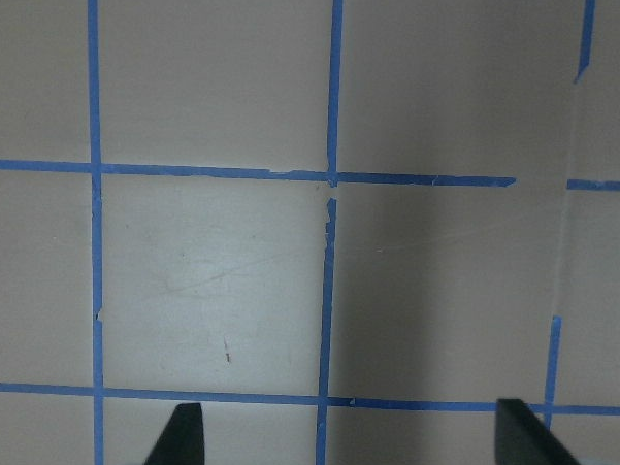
The surface at x=218, y=219 and the surface at x=455, y=162 sit about 246 millimeters from each other.
The surface at x=295, y=41 and the surface at x=494, y=224 sit about 269 millimeters from each other.
The surface at x=370, y=196 and the surface at x=175, y=208 sit about 199 millimeters from each other.
